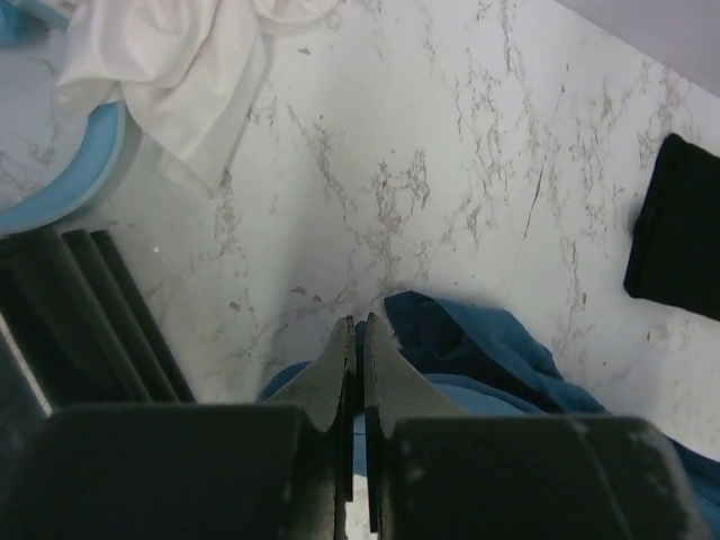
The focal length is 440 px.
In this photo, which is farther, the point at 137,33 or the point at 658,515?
the point at 137,33

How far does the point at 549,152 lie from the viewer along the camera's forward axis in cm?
51.6

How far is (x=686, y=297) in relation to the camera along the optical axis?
1.886 ft

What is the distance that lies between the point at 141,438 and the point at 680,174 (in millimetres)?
677

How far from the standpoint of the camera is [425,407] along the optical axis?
7.7cm

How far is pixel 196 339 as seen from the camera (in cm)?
40.6

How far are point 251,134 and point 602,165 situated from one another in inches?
16.62

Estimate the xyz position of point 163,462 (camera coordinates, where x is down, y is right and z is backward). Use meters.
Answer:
(0.014, -0.015, -0.032)

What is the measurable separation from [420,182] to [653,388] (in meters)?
0.447

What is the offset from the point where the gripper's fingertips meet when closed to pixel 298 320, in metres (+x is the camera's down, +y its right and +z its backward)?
(0.029, -0.065, -0.287)

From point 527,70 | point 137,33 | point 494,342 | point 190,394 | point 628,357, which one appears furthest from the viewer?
point 628,357

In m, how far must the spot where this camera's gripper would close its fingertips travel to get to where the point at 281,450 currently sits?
0.115

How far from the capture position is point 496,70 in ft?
1.589

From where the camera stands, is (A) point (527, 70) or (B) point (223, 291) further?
(A) point (527, 70)

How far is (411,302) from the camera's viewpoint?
46.6 centimetres

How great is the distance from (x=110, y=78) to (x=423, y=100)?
0.963ft

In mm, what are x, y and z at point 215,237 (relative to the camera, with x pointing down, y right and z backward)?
(-31, -139, -405)

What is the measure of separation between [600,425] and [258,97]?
42.8cm

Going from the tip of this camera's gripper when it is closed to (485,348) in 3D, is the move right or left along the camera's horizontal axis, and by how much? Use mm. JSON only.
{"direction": "right", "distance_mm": 121}

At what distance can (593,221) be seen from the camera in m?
0.545

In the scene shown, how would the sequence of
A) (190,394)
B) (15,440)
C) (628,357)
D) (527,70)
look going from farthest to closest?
1. (628,357)
2. (527,70)
3. (190,394)
4. (15,440)

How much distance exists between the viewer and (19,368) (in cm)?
21.3

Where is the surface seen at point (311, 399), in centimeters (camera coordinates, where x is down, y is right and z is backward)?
(2.3, -1.0, -8.0)

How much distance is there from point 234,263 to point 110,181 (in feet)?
0.406

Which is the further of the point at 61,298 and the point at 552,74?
the point at 552,74

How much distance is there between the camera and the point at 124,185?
1.235 ft

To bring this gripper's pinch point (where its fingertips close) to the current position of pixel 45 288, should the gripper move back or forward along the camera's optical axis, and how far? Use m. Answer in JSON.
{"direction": "forward", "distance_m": 0.074}
